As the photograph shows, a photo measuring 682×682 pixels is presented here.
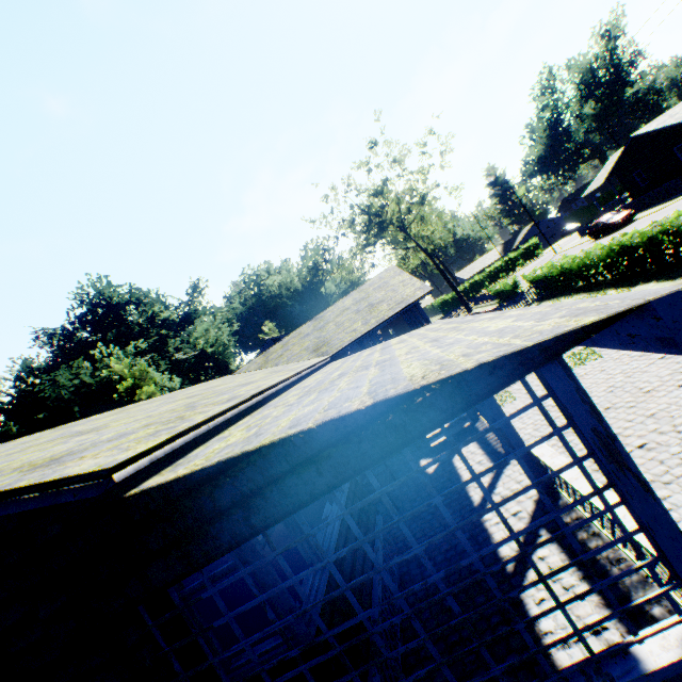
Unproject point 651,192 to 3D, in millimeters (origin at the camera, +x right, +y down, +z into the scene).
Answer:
(28737, -13752, 31547)

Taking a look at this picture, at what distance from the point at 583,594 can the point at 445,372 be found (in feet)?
7.15

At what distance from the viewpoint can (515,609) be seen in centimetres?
472

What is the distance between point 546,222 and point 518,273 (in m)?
24.2

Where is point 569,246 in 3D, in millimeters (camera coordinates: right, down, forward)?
(28719, -11849, 42844)

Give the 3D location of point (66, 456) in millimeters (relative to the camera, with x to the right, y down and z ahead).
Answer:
(-2790, 1175, 3467)

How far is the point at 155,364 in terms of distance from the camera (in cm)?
4172

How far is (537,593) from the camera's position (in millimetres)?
4738

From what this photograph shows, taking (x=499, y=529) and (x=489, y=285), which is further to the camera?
(x=489, y=285)

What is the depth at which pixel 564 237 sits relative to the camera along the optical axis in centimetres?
6328

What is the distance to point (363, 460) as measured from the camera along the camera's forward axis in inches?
91.0

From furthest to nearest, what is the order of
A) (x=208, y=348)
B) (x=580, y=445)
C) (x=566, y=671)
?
(x=208, y=348), (x=580, y=445), (x=566, y=671)

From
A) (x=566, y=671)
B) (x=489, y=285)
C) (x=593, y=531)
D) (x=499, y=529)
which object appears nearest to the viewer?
(x=566, y=671)

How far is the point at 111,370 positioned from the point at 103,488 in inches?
1376

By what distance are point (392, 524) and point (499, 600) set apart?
103cm

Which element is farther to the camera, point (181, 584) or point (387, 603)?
point (181, 584)

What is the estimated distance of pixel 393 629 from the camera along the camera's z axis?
536 cm

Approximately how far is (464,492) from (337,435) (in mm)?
7001

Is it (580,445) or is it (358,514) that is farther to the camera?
(580,445)

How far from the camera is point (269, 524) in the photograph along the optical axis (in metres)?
2.41

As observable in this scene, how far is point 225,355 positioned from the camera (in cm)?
4469

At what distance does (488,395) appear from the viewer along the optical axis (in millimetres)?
2189

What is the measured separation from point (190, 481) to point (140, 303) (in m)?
47.3
